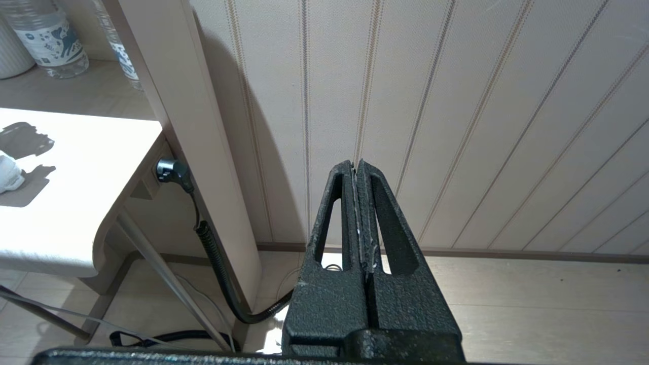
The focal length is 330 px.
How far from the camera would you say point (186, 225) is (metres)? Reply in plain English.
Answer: Seen from the camera, point (186, 225) lies at a depth of 0.989 metres.
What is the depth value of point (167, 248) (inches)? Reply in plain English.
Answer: Measured from the camera, point (167, 248) is 44.0 inches away.
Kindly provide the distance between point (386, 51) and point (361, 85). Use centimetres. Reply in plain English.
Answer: As the crow flies, point (386, 51) to point (361, 85) is 8.1 centimetres.
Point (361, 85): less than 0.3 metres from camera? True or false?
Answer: false
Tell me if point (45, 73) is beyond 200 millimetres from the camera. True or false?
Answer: true
